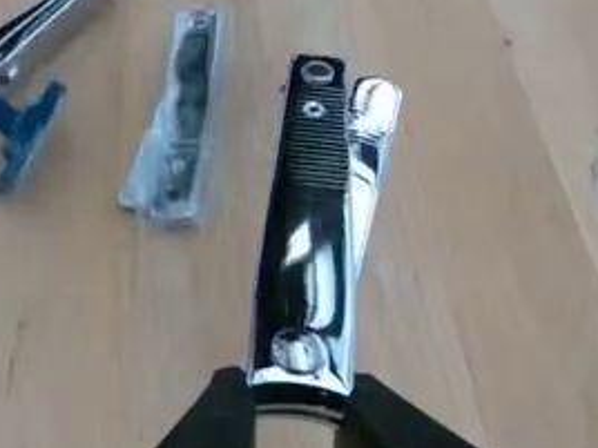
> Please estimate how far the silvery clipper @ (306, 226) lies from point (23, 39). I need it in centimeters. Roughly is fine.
About 16cm
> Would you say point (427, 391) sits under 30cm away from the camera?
Yes
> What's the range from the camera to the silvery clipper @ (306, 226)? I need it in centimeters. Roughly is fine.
About 11cm
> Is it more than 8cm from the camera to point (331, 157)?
Yes
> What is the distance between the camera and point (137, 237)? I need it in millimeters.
About 201mm
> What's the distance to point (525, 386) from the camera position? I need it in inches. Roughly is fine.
About 8in
